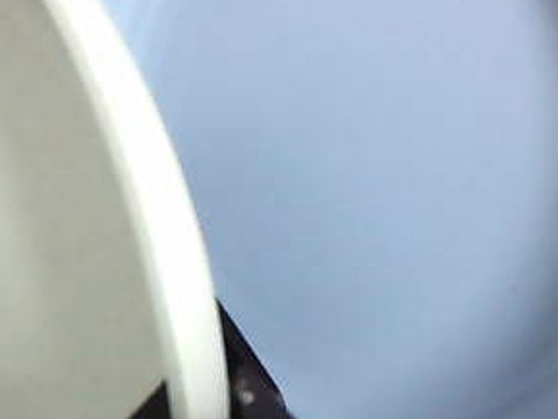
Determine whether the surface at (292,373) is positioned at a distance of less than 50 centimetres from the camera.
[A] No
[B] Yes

[B] Yes

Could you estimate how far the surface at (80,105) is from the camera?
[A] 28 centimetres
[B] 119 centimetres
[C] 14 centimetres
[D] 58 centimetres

[C] 14 centimetres

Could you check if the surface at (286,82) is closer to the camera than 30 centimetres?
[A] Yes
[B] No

[A] Yes

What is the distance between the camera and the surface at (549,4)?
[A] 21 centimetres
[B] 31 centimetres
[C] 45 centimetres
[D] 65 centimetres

[A] 21 centimetres

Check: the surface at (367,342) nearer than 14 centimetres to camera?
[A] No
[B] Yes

[A] No

